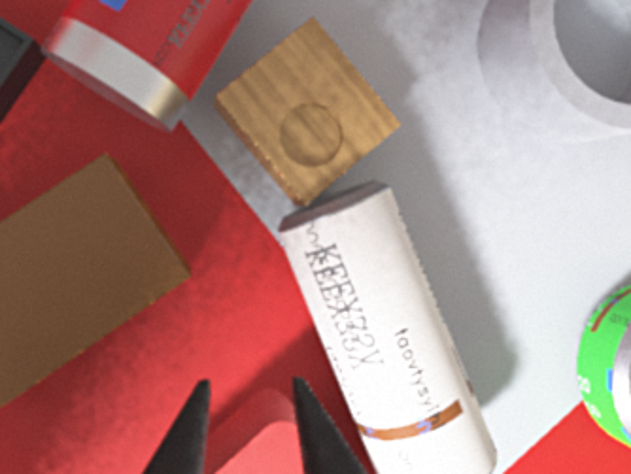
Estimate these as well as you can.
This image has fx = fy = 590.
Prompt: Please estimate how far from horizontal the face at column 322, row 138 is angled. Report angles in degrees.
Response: approx. 0 degrees

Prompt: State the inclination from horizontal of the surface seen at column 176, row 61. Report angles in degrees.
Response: approx. 43 degrees

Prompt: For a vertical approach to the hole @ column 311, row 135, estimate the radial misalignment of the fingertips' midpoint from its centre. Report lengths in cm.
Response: approx. 8.7 cm

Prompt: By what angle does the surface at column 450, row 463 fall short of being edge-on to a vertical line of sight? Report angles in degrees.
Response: approx. 89 degrees

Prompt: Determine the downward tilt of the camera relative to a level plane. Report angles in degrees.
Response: approx. 79 degrees

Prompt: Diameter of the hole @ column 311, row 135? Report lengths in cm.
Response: approx. 2.8 cm

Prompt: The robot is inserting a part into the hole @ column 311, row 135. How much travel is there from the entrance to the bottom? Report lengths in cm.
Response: approx. 0.5 cm

